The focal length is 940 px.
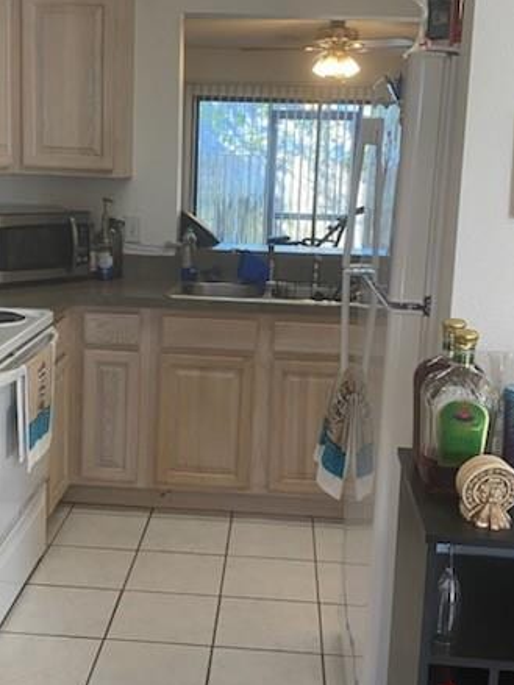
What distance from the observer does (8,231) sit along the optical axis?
3821mm

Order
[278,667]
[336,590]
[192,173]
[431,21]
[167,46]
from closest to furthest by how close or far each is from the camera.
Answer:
[431,21], [278,667], [336,590], [167,46], [192,173]

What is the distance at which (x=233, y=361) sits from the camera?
377 centimetres

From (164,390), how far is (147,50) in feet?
5.09

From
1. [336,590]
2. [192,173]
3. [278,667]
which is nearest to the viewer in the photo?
[278,667]

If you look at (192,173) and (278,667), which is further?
(192,173)

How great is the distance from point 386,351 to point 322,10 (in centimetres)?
241

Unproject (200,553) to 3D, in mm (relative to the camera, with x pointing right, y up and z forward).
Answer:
(-217, -807, 3575)

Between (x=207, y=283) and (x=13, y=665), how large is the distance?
6.69 feet

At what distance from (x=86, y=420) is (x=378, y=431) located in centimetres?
188

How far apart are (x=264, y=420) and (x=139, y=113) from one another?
153cm

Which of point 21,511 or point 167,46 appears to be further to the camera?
point 167,46

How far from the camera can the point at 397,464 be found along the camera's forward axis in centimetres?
216

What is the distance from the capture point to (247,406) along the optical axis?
3.81m

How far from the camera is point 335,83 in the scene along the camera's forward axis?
7.73 metres

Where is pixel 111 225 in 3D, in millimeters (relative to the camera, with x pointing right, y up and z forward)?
(-667, 537, 4259)

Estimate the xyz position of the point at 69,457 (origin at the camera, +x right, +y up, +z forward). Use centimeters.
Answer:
(-76, -47, 378)

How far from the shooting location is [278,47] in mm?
7628

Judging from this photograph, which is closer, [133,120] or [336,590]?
[336,590]

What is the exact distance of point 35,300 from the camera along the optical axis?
3688 mm

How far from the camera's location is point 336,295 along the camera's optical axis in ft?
13.8

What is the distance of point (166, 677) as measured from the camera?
269 centimetres

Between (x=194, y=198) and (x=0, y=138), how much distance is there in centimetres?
424
